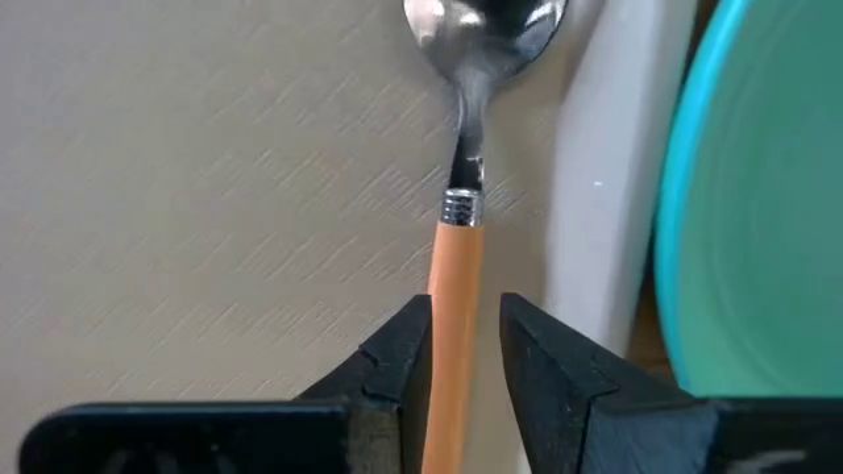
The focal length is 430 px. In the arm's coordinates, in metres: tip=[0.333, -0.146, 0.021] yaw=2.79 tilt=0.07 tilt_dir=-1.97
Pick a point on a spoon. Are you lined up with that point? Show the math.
Spoon: at (460, 198)
Where the gripper would land: (463, 286)
Gap right in the picture ≈ -0.002 m
Gap up in the picture ≈ 0.025 m
Picture right, in the arm's axes = (cos(yaw), sin(yaw)) = (cos(2.79), sin(2.79)) = (-0.939, 0.344)
Picture up, in the arm's axes = (-sin(yaw), cos(yaw)) = (-0.344, -0.939)
Move = gap right × picture right + gap up × picture up = -0.002 × (-0.939, 0.344) + 0.025 × (-0.344, -0.939) = (-0.007, -0.024) m
Goal = tip + move = (0.333, -0.146) + (-0.007, -0.024) = (0.326, -0.170) m
Distance to move = √((-0.007)² + (-0.024)²) = 0.025 m
Lined up (within 0.02 m)? 0.025 ≥ 0.02, so no
